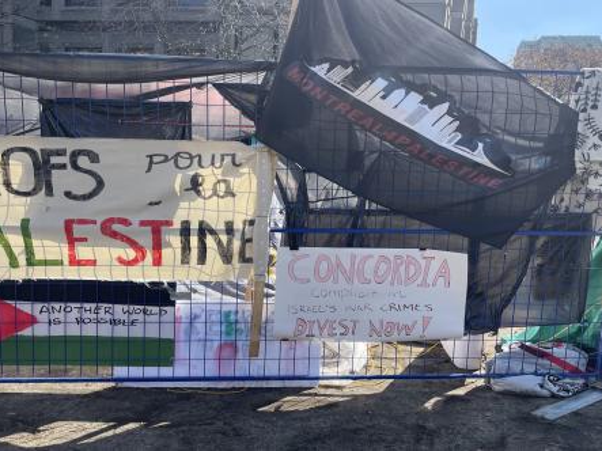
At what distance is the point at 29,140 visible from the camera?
4.13 metres

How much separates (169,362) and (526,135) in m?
2.93

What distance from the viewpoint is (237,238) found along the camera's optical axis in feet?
14.2

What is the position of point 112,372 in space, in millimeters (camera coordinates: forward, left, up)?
(4847, 1375, -1079)

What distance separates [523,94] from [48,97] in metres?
3.09

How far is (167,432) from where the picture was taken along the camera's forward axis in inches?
166

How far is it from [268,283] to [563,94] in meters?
3.23

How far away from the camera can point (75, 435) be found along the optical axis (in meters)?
4.19

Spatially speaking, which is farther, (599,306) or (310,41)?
(599,306)

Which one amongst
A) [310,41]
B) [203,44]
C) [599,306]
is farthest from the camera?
[203,44]

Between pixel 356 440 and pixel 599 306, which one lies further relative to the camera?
pixel 599 306

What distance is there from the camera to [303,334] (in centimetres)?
446

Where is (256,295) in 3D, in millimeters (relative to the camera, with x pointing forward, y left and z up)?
(4308, 293, -463)

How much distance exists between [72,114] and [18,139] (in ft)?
1.25

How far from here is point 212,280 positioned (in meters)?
4.35

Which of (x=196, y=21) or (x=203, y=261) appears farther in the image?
(x=196, y=21)

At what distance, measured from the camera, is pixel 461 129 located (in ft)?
13.4

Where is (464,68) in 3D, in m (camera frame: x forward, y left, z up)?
(4.03, -1.04, 1.00)

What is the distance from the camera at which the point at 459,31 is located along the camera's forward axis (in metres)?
37.6

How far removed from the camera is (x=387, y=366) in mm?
5353

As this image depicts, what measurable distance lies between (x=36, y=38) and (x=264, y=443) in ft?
120

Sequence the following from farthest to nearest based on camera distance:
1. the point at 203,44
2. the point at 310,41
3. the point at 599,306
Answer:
the point at 203,44 > the point at 599,306 > the point at 310,41

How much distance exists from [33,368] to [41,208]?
1.32 metres
